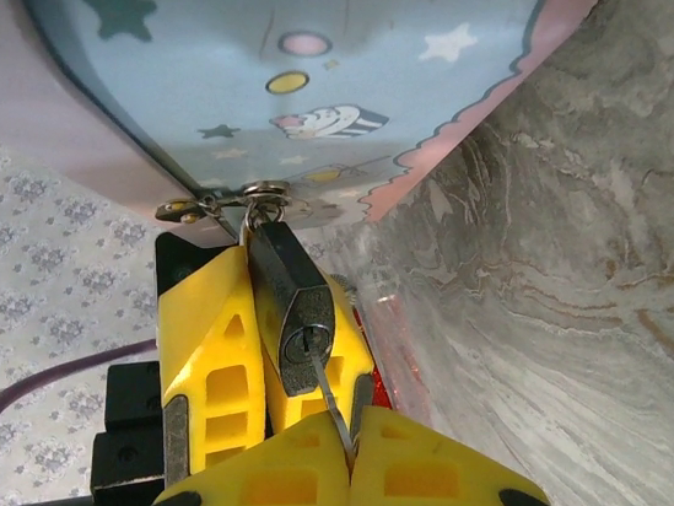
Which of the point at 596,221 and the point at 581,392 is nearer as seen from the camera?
the point at 596,221

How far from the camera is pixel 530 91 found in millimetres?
111

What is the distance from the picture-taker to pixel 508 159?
130mm

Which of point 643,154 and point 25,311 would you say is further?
point 25,311

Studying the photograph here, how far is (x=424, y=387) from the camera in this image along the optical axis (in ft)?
1.14

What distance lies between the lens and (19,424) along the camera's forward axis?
71.1 cm

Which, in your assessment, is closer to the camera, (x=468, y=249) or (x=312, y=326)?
(x=312, y=326)

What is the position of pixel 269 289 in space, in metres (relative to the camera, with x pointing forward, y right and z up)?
(0.111, -0.015, -0.008)

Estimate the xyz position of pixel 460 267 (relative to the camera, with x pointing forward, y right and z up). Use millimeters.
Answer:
(193, 50, -6)

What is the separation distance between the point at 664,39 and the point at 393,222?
21.0cm

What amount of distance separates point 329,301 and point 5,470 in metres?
0.83

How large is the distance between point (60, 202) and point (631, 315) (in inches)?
32.98

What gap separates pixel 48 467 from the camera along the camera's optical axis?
0.70m

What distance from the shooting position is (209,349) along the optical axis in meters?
0.12

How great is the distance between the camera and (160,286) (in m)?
0.20

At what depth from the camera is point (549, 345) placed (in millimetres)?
142

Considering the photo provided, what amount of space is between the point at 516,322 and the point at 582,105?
3.27 inches

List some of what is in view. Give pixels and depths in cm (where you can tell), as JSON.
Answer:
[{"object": "small dark blocky padlock", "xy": [291, 299], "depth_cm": 10.3}, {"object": "thin silver key", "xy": [333, 407]}]
